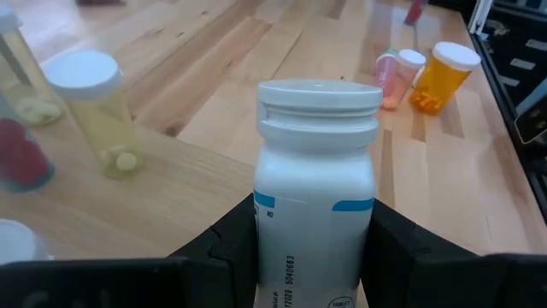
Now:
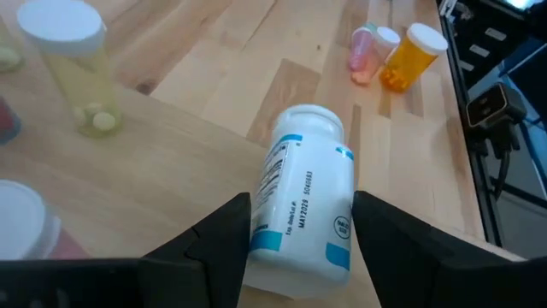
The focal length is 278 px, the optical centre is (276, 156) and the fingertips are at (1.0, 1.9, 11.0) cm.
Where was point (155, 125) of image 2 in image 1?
[177, 163]
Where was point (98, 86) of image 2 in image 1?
[120, 129]
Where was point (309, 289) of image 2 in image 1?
out of view
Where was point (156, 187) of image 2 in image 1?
[172, 225]
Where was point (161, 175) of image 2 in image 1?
[178, 212]
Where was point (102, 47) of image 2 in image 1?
[124, 93]
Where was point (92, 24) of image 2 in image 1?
[107, 70]
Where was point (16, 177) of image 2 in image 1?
[41, 220]
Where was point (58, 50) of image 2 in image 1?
[76, 96]
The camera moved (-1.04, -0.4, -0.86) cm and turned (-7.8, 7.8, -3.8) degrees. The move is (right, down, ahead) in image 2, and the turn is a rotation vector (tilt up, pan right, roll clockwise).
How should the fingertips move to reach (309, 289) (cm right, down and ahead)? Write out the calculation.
Same point in image 1: out of view, so can't triangulate
Depth by eye ~ 10.4 cm
Right of the camera = (x - centre x) * depth / focal length = (309 - 276) * 10.4 / 278 = 1.2 cm
Down from the camera = (y - centre y) * depth / focal length = (289 - 156) * 10.4 / 278 = 5.0 cm
From the fingertips = (right, down, depth) - fingertips = (1.2, 5.0, 10.4) - (1.0, 1.9, 11.0) = (0.2, 3.1, -0.6) cm
Is that point where the fingertips would close? no
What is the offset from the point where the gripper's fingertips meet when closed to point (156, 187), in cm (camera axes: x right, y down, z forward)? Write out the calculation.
Same point in image 1: (172, 225)
Lens distortion: small
With the camera's turn undone = (172, 225) rotated by (7.8, -7.8, 3.8) degrees = (126, 180)
Shift in x = 126 - 156 = -30 px
Pixels from centre = 126 - 276 = -150 px
Depth = (focal length * move right - pixels from centre * move ahead) / shift = (278 * (-1.04) - (-150) * (-0.86)) / (-30) = (-289.12 - 129) / (-30) = -418.12 / (-30) = 13.9 cm
Right of the camera = (x - centre x) * depth / focal length = (156 - 276) * 13.9 / 278 = -6.0 cm
Down from the camera = (y - centre y) * depth / focal length = (187 - 156) * 13.9 / 278 = 1.6 cm
From the fingertips = (right, down, depth) - fingertips = (-6.0, 1.6, 13.9) - (1.0, 1.9, 11.0) = (-7.0, -0.3, 2.9) cm
Is that point where the fingertips would close? no
